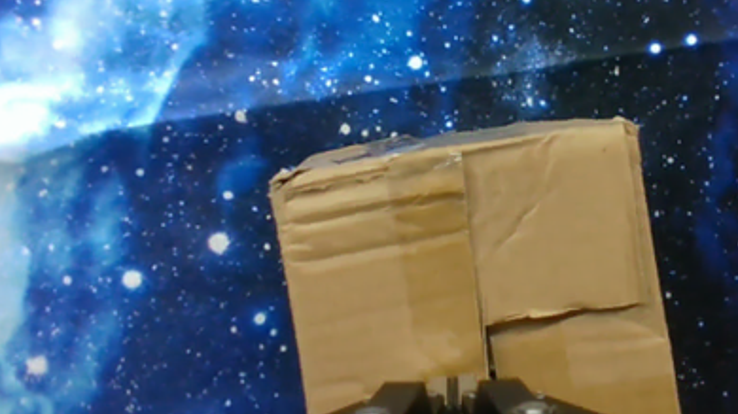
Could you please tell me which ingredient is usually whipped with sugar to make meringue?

Egg whites

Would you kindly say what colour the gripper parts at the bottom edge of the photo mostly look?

Dark, nearly black

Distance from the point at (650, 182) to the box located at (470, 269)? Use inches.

7.2 in or so.

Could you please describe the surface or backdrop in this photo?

It is a blue and black surface printed with a starry outer-space pattern.

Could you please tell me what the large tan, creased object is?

It is a worn cardboard box.

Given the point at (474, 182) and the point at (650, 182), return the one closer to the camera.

Looks like the point at (474, 182).

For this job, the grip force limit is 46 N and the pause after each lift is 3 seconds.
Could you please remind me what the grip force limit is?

46 N

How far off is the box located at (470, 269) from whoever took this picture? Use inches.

Roughly 9.7 in.

